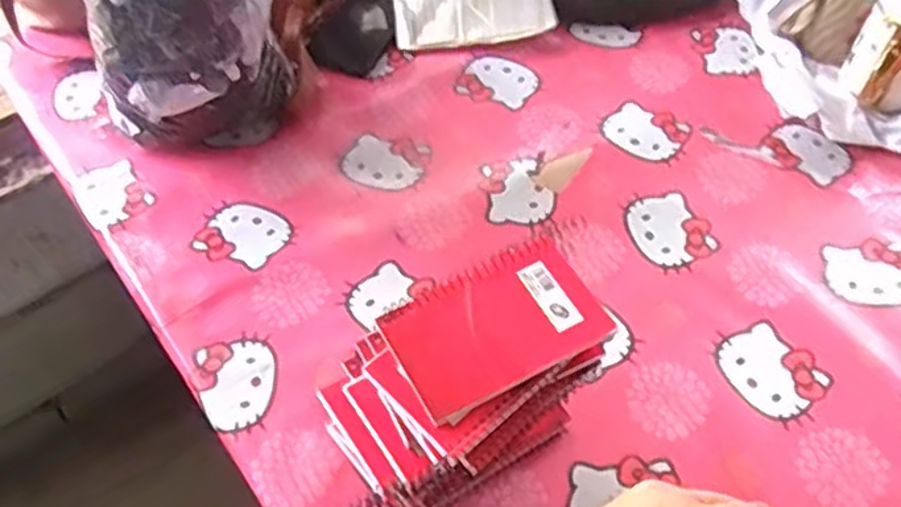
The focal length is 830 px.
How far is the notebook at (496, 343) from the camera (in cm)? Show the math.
Opposite edges: (406, 375), (583, 283)
Physical size: about 12.7 cm
Size in pixels = sqrt((583 - 406)^2 + (375 - 283)^2) = 199 px
Distance from the camera = focal length * physical size / size in pixels = 830 * 12.7 / 199 = 53.0 cm
